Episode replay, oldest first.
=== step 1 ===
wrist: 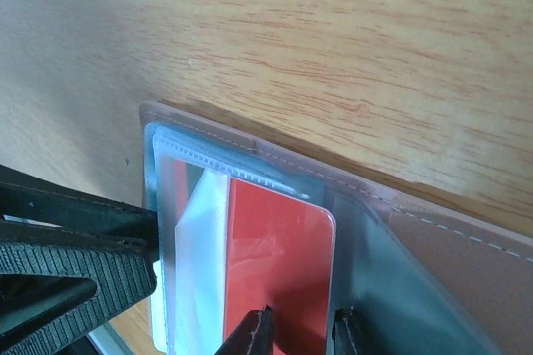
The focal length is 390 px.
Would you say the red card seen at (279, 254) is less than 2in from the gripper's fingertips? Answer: Yes.
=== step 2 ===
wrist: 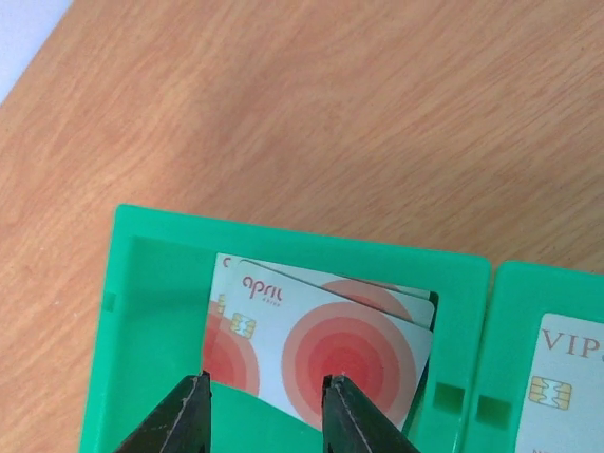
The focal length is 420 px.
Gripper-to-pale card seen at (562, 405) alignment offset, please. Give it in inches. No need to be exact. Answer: 4in right, 1in down.
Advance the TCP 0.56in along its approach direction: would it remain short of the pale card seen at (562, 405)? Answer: Yes.
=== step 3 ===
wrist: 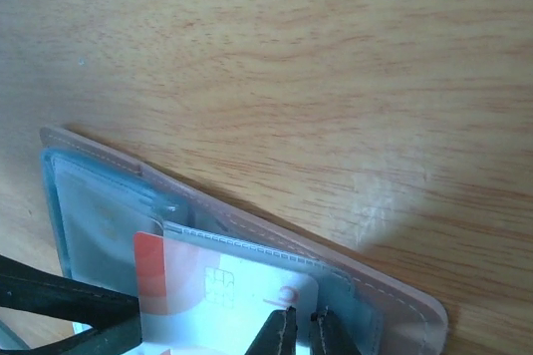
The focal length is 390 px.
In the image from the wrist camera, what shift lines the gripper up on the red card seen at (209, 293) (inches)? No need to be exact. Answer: 1in left, 0in up.
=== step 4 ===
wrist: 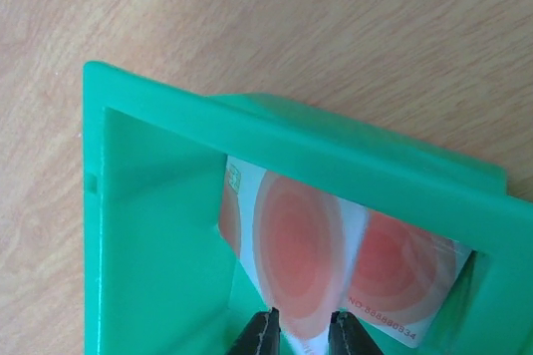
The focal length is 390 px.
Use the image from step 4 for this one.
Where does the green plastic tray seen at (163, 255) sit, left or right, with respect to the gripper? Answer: Left.
